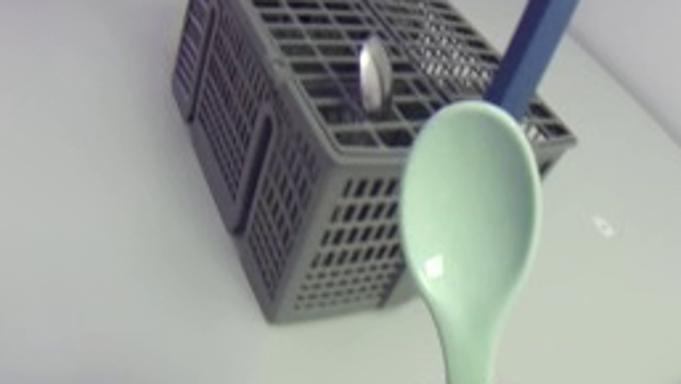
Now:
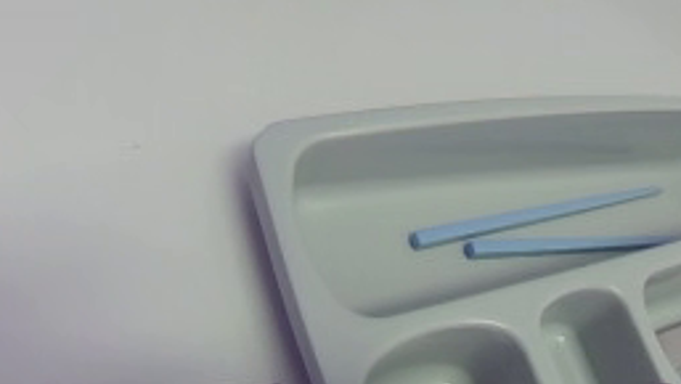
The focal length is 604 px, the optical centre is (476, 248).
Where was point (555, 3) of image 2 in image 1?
[606, 273]
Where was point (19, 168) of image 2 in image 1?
out of view
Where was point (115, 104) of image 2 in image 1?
out of view
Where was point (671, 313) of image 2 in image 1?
out of view
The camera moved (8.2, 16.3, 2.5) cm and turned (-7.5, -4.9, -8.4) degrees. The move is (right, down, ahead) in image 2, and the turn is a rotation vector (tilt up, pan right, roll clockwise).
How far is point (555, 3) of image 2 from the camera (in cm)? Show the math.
Match in image 1: (606, 273)
Lens distortion: too large to triangulate
Estimated depth ≈ 42.9 cm
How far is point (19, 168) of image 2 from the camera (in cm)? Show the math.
Match in image 1: out of view, so can't triangulate
Estimated depth ≈ 18.0 cm
